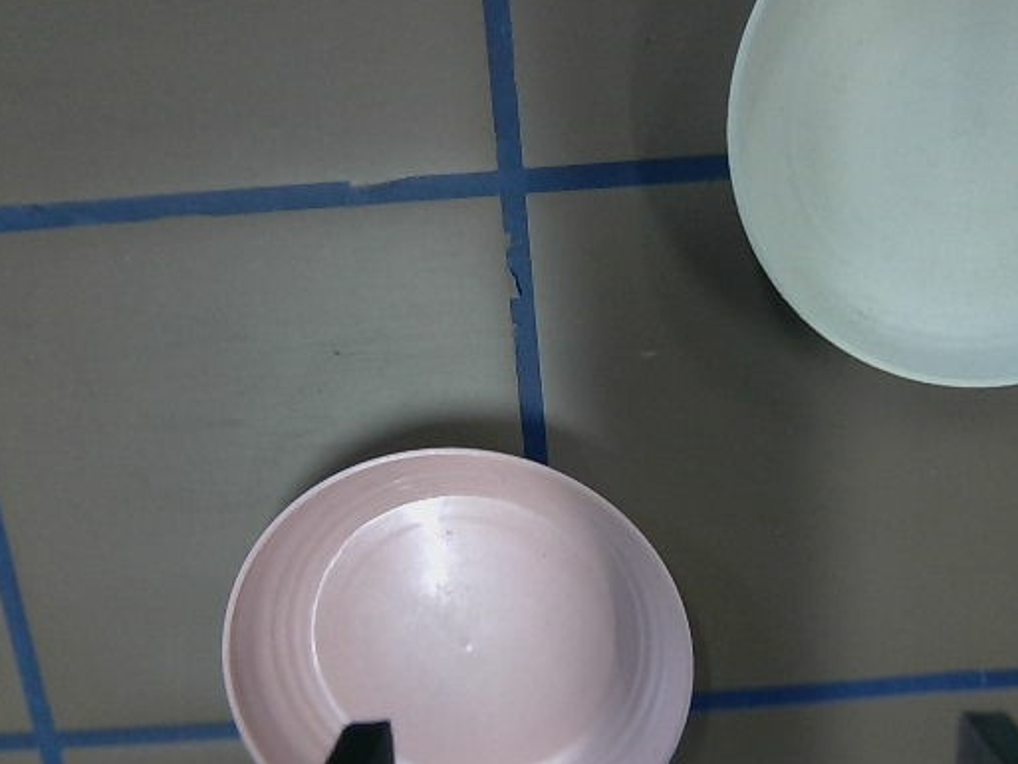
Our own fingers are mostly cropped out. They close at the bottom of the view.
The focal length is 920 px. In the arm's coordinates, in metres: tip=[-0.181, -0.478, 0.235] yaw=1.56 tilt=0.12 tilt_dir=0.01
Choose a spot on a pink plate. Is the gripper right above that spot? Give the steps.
Pink plate: pixel (459, 596)
Spot straight below the gripper: (628, 410)
Gap right in the picture ≈ -0.078 m
Gap up in the picture ≈ -0.086 m
Picture right, in the arm's axes = (cos(yaw), sin(yaw)) = (cos(1.56), sin(1.56)) = (0.011, 1.000)
Picture up, in the arm's axes = (-sin(yaw), cos(yaw)) = (-1.000, 0.011)
Move = gap right * picture right + gap up * picture up = -0.078 * (0.011, 1.000) + (-0.086) * (-1.000, 0.011) = (0.085, -0.079) m
Target = tip + move = (-0.181, -0.478) + (0.085, -0.079) = (-0.096, -0.557) m
Length of the move = sqrt(0.085^2 + (-0.079)^2) = 0.116 m
Lined up (within 0.02 m)? 0.116 >= 0.02, so no
